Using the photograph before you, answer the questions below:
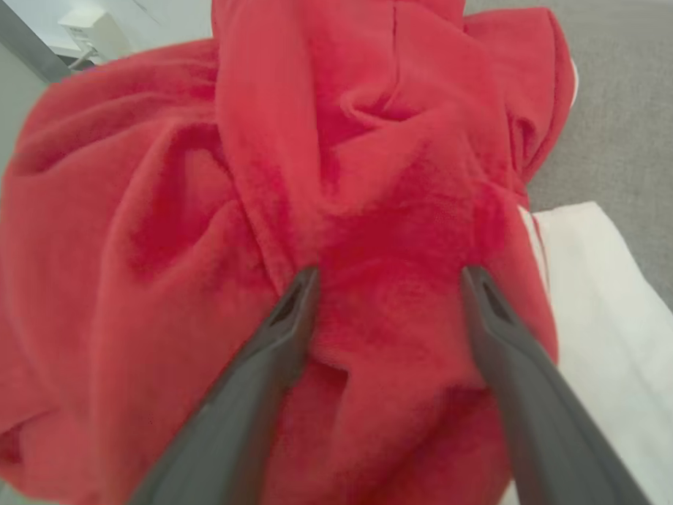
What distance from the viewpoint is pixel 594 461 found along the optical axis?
0.164ft

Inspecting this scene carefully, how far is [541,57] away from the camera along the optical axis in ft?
0.43

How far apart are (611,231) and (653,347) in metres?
0.04

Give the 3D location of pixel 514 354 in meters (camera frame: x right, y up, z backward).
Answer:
(0.039, -0.022, -0.071)

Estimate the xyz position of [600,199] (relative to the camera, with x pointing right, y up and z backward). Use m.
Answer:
(0.108, 0.022, -0.131)

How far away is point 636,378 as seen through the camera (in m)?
0.10

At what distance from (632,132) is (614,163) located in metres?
0.02

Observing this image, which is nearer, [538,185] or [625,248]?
[625,248]

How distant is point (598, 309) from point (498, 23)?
0.12m

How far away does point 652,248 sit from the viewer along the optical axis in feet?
0.38

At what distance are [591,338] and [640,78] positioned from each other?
0.14 m

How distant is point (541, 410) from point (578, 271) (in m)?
0.08

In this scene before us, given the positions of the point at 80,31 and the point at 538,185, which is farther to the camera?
the point at 80,31

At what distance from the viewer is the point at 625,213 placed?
4.93 inches

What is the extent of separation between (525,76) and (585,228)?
0.210 ft

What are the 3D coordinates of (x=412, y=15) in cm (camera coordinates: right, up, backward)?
(2.9, 8.9, -13.1)

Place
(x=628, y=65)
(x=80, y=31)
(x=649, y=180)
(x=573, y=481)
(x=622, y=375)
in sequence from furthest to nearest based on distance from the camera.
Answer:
(x=80, y=31)
(x=628, y=65)
(x=649, y=180)
(x=622, y=375)
(x=573, y=481)

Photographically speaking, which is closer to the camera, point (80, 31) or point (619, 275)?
point (619, 275)

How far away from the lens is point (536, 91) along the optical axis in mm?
127

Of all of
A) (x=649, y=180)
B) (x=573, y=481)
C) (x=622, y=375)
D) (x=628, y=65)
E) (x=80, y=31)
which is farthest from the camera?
(x=80, y=31)

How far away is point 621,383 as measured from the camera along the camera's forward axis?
0.10 metres

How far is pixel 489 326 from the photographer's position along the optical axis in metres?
0.08

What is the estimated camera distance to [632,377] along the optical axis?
0.326 ft
